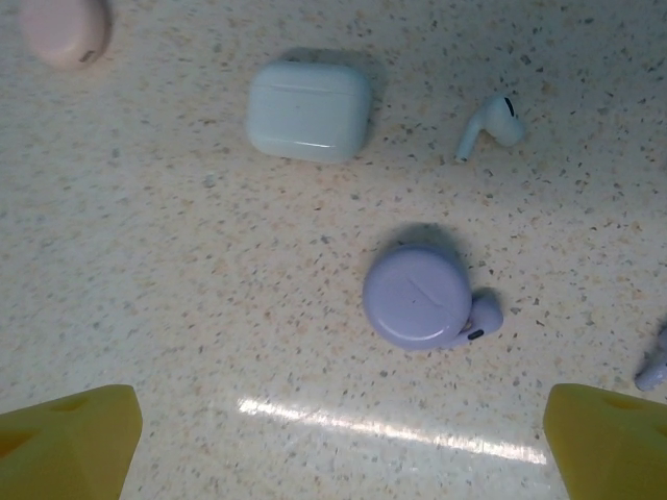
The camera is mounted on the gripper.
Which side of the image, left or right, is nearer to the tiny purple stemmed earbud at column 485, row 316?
right
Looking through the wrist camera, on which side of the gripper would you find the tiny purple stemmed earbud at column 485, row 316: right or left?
right
